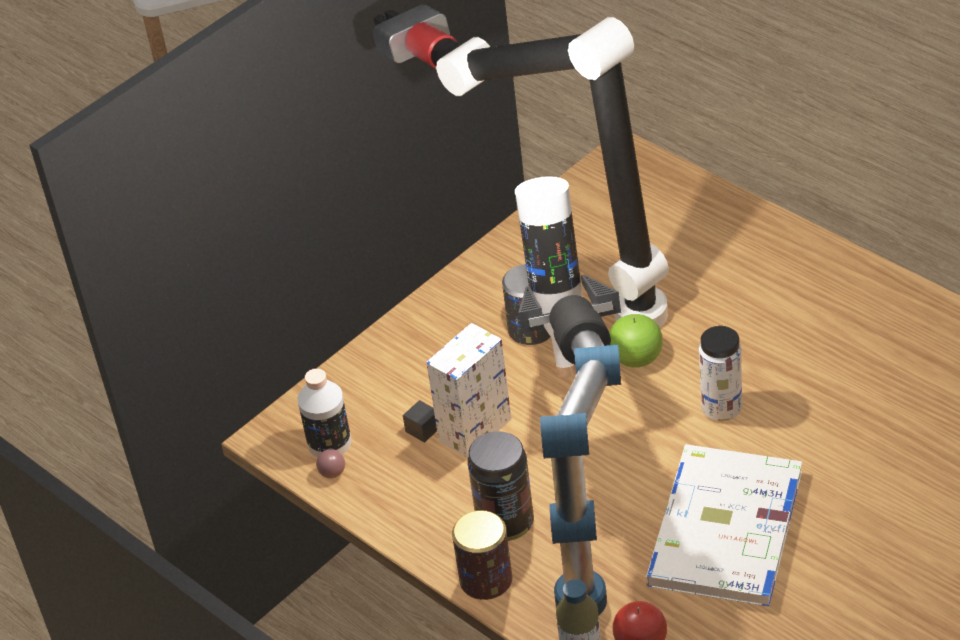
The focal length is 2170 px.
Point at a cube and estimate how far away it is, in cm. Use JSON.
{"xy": [420, 421], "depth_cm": 319.8}
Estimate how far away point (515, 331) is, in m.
3.329
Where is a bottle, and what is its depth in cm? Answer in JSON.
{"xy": [549, 249], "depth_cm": 308.2}
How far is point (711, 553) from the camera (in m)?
2.987
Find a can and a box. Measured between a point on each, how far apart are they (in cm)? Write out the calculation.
Can: pixel (482, 555), depth ≈ 292.4 cm
Box: pixel (469, 388), depth ≈ 310.8 cm
Difference across the image ≈ 22.0 cm
Depth difference = 310.8 - 292.4 = 18.4 cm
Straight-line distance = √(difference across the image² + depth difference²) = √(22.0² + 18.4²) = 28.7 cm
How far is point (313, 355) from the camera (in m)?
3.780
